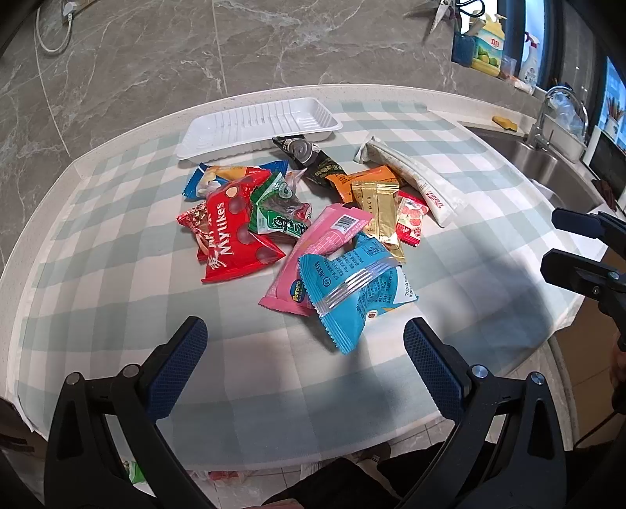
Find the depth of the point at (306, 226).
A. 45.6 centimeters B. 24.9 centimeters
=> B
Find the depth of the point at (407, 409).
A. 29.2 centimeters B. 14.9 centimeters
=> B
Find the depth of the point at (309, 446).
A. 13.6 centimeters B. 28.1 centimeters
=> A
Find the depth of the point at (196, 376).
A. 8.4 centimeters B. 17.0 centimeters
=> B
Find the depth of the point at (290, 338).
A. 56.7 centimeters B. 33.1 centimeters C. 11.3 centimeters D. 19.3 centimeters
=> D
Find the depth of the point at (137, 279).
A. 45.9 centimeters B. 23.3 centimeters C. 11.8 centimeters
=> B
